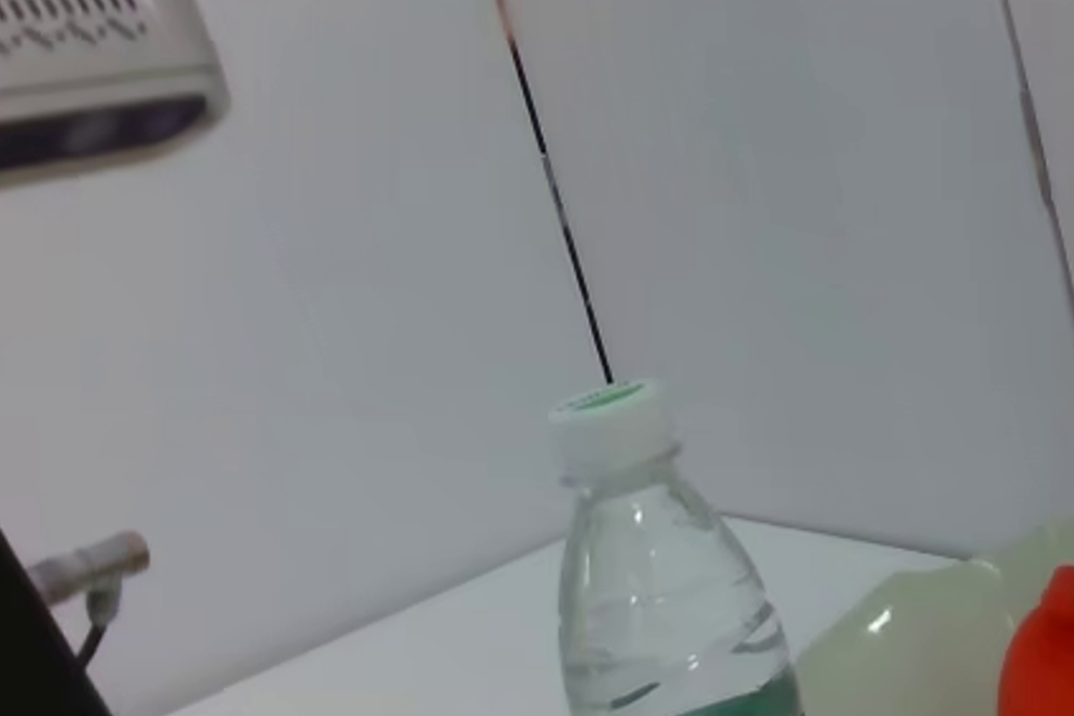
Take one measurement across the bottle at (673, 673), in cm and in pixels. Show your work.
Real size ≈ 5.8 cm
Endpoints: (568, 700), (785, 645)
Size in the image = √((785 − 568)² + (700 − 645)²) = 224 px
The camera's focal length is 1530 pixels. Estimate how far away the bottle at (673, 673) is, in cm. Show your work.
Depth = focal length × real size ÷ size in the image = 1530 × 5.8 ÷ 224 = 39.6 cm
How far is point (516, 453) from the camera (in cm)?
93.3
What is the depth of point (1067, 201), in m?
0.607
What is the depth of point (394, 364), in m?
0.891
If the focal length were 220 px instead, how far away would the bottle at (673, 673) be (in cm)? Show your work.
Depth = focal length × real size ÷ size in the image = 220 × 5.8 ÷ 224 = 5.7 cm
